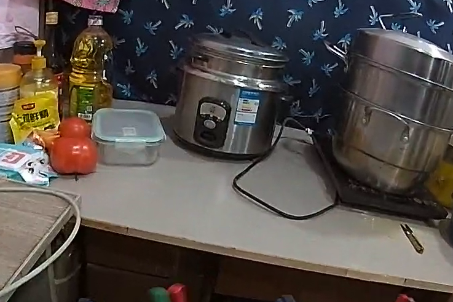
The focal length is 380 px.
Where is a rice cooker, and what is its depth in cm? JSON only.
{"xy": [232, 89], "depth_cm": 75.2}
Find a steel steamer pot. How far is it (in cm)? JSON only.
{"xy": [406, 98], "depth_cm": 61.0}
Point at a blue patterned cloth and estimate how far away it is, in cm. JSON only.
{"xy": [291, 0], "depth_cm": 87.7}
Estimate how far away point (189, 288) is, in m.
0.794
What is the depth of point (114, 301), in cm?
84.2
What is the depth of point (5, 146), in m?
0.690
